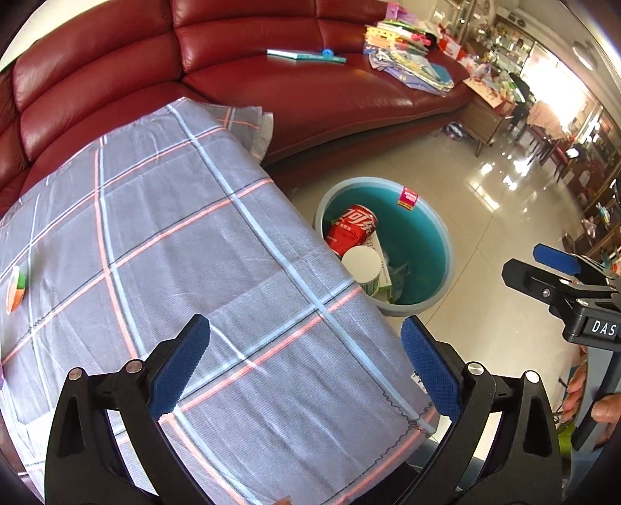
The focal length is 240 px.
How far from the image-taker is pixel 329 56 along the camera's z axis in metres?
0.749

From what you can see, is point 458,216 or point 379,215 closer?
point 379,215

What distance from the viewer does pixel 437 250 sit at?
1.199 feet

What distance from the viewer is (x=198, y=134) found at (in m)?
0.315

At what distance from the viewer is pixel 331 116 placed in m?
0.573

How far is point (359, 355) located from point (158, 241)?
230 millimetres

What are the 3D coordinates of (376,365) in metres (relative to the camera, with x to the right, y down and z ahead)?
(0.066, 0.101, 0.190)

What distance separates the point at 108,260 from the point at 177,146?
7.79 inches

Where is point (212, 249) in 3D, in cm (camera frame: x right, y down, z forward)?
(-9.0, -0.3, 22.6)

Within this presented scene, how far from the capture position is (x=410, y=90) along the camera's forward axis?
2.511 feet

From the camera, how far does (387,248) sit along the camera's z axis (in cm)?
49.0

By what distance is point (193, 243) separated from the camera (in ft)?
0.743

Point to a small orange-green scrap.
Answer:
(16, 288)

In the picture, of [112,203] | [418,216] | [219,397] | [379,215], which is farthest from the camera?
[379,215]

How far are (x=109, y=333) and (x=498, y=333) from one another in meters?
1.191

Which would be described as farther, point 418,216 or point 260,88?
point 260,88

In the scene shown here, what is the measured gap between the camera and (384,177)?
3.412ft

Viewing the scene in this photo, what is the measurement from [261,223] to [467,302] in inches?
35.73
